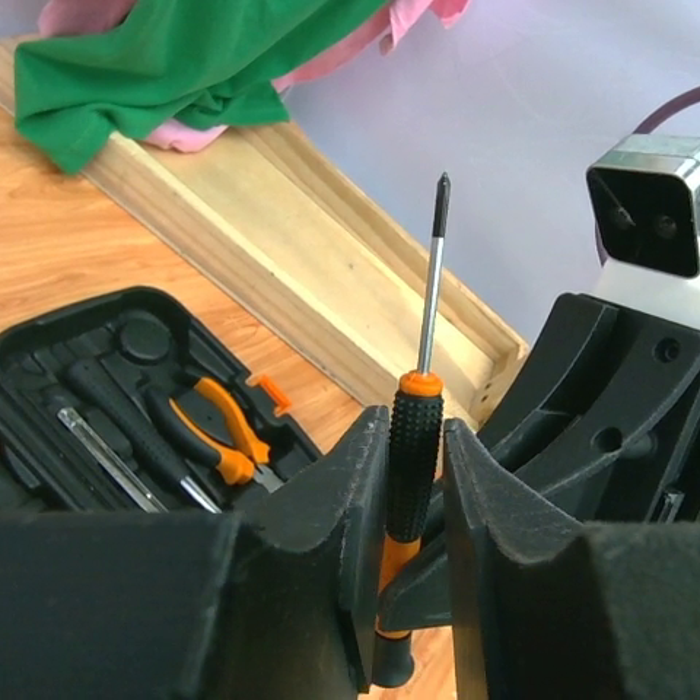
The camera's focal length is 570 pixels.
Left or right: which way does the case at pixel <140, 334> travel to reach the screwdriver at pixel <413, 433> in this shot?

right

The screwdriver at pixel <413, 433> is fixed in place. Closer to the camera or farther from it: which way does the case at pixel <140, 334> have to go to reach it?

closer

